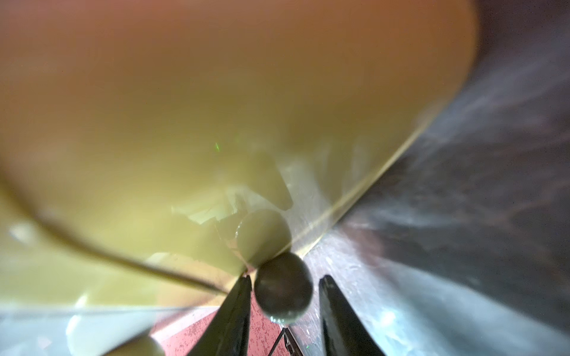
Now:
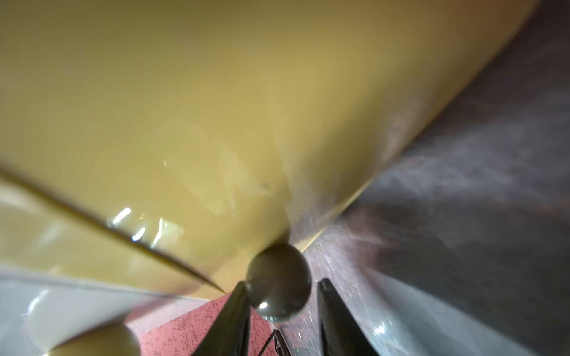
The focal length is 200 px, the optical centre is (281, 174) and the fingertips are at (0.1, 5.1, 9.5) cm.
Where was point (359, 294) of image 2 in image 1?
[358, 291]
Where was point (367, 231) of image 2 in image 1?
[362, 234]
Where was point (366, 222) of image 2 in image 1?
[360, 227]
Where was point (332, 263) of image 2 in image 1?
[333, 264]
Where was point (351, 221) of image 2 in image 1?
[347, 227]
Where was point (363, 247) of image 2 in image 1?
[360, 248]
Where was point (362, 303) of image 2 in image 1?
[361, 300]
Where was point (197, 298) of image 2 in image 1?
[211, 306]
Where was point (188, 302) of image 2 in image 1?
[202, 311]
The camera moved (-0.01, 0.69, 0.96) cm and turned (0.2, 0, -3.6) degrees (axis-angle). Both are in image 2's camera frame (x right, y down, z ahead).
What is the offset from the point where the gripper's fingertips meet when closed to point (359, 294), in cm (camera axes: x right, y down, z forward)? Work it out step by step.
In image 1: (358, 291)
Lens distortion: small
Corrected for the turn = (358, 291) rotated by (-0.2, 0, 3.6) degrees = (351, 297)
Shift in x = 351 - 359 = -8 px, too small to triangulate
Depth ≈ 9.9 cm
Right of the camera ≈ 3.9 cm
Down from the camera ≈ 5.6 cm
Offset = (right, down, depth) - fingertips = (3.9, 5.6, 9.9) - (0.1, 5.1, 9.5) = (3.8, 0.5, 0.4) cm
Is that point where the fingertips would close? maybe
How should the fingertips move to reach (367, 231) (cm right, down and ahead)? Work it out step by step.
In image 1: (362, 234)
Lens distortion: small
Corrected for the turn = (362, 234) rotated by (-0.2, 0, 3.6) degrees = (358, 240)
Shift in x = 358 - 367 = -9 px, too small to triangulate
Depth ≈ 8.0 cm
Right of the camera ≈ 3.5 cm
Down from the camera ≈ 2.1 cm
Offset = (right, down, depth) - fingertips = (3.5, 2.1, 8.0) - (0.1, 5.1, 9.5) = (3.4, -3.0, -1.5) cm
Is that point where the fingertips would close? no
